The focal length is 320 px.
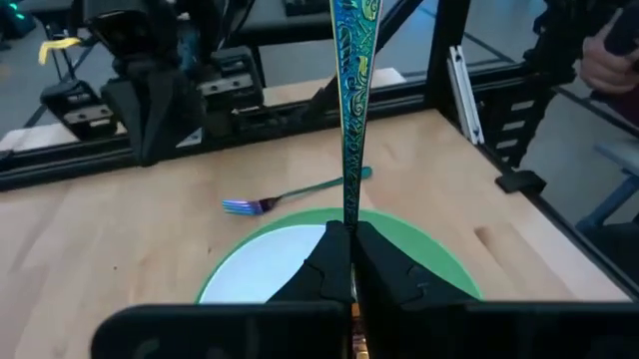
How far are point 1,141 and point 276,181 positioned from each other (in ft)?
1.70

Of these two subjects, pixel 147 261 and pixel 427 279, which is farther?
pixel 147 261

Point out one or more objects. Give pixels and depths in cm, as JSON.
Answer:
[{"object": "spoon", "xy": [351, 110], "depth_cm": 8.8}]

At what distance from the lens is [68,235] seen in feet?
1.31

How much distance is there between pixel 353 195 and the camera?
9.8cm

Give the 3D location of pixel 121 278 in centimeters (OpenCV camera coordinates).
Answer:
(-21.9, 10.5, 34.9)

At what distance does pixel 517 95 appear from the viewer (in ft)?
1.98

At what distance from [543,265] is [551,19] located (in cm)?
47.6

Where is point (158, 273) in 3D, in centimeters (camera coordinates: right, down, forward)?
(-17.9, 10.0, 35.2)

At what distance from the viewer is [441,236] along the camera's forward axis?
0.37 m

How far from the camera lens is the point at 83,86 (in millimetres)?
280

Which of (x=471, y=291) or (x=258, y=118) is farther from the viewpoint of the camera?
(x=258, y=118)

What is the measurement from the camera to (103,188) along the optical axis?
0.46 metres

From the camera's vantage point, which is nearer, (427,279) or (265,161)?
(427,279)

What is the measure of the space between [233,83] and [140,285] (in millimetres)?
235

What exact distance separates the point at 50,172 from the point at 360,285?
0.57 m

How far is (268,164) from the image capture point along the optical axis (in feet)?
1.59

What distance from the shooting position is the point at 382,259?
0.08 metres
